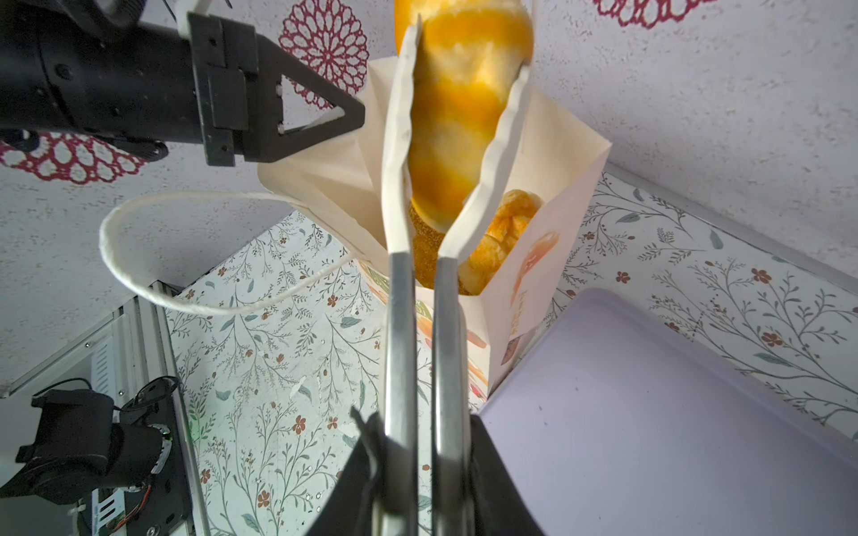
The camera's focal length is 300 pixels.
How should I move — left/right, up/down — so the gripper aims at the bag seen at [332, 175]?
Left: 8.0 centimetres and up: 3.1 centimetres
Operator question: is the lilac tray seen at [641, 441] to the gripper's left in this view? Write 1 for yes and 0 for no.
0
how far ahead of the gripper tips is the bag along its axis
20.9 centimetres
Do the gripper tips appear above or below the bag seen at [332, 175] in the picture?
Below
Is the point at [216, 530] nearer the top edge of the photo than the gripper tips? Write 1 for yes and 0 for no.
0
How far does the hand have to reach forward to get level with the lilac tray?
12.6 centimetres
